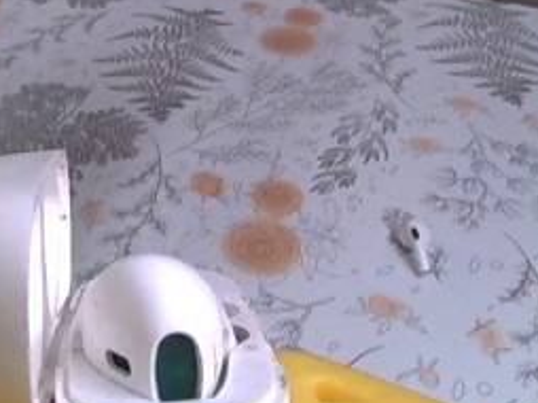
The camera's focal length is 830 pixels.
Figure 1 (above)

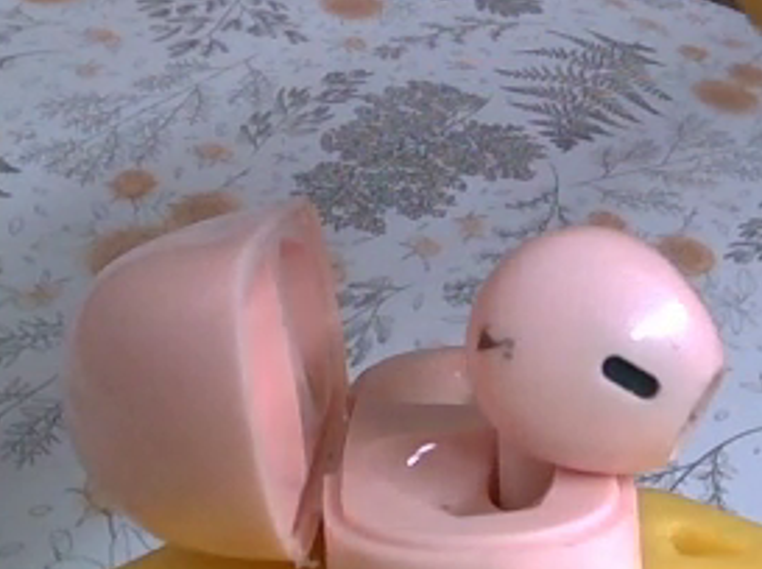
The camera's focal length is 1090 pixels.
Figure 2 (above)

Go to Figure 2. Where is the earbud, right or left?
right
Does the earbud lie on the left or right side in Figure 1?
left
